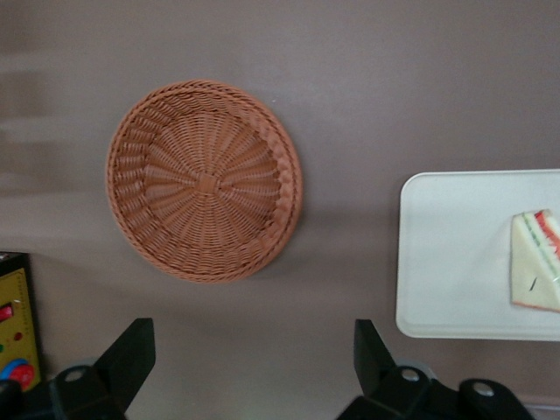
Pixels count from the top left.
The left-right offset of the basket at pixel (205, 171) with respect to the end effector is 10.5 cm to the left.
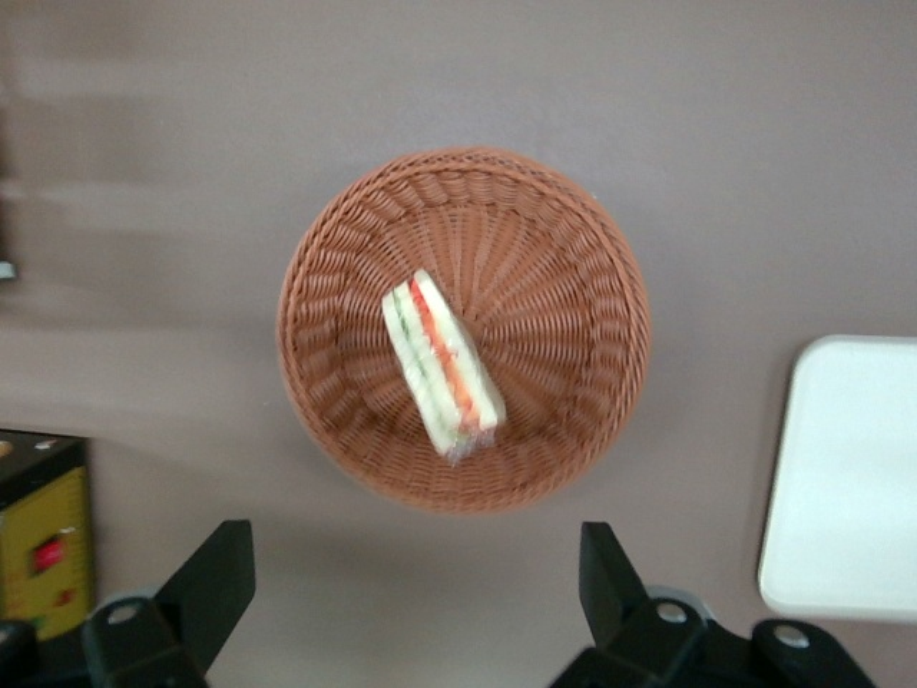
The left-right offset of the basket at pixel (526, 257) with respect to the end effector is 6.7 cm to the right.
